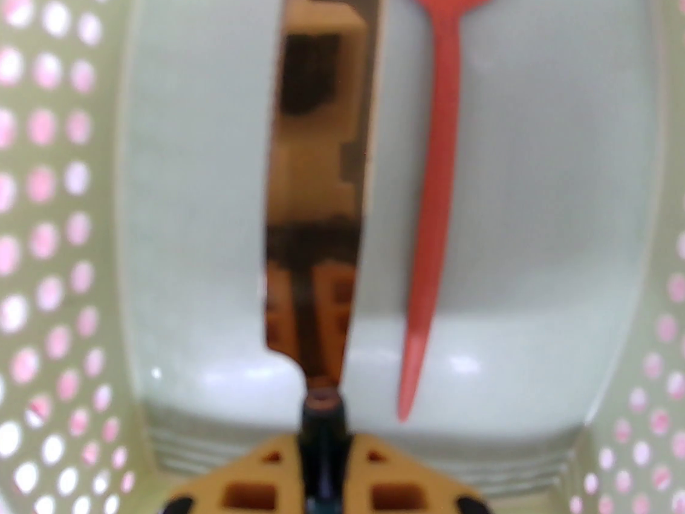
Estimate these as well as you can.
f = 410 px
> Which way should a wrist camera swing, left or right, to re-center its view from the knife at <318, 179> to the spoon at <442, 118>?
Right
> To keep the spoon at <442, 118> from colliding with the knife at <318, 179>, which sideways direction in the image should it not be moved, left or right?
Left
